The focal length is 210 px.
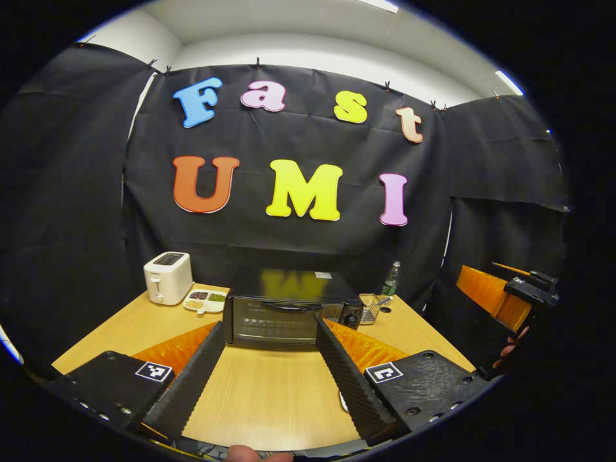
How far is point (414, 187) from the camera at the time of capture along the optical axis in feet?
3.012

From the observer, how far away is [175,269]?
1.748ft

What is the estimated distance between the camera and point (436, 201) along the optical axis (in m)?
0.949

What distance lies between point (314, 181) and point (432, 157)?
707 mm

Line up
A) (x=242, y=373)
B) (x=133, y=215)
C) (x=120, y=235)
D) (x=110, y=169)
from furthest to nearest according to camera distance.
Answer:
(x=133, y=215), (x=120, y=235), (x=110, y=169), (x=242, y=373)

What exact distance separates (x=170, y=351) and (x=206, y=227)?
82.1cm

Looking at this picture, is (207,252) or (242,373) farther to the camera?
(207,252)

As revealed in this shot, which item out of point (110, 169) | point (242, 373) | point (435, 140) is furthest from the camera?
point (435, 140)

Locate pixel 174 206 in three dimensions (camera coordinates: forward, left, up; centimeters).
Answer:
(75.2, 57.8, 12.5)

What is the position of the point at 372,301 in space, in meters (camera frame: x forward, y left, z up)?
(0.698, -0.248, -0.294)

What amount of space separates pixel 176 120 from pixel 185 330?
100.1 centimetres

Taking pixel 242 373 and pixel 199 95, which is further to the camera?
pixel 199 95

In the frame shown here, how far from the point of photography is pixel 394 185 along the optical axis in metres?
0.929

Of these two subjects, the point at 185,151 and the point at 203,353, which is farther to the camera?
the point at 185,151

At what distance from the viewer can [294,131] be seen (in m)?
0.862

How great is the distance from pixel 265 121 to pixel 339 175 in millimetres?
452

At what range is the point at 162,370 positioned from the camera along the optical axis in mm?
51

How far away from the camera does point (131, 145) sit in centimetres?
59.3

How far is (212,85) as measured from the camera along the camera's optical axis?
0.698 m

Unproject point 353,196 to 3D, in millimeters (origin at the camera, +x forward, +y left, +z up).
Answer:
(937, -216, 185)

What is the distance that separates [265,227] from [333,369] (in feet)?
2.639

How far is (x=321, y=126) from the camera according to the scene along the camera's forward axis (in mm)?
891

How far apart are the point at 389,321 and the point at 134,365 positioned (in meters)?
0.732
